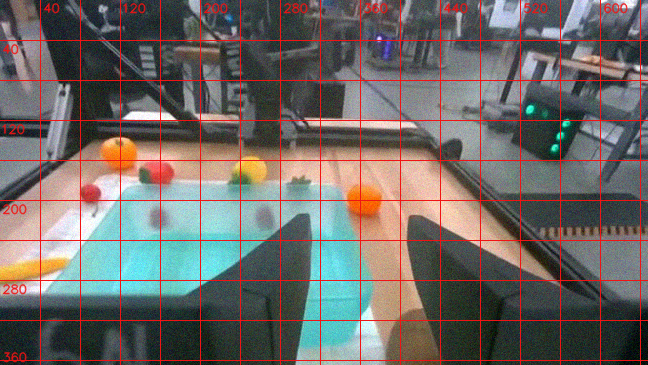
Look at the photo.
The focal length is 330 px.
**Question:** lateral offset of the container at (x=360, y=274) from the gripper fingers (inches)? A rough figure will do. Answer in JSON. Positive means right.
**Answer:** {"right_in": 1}

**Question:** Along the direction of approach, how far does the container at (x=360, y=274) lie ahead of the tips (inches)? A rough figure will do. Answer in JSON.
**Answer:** {"answer_in": 6}

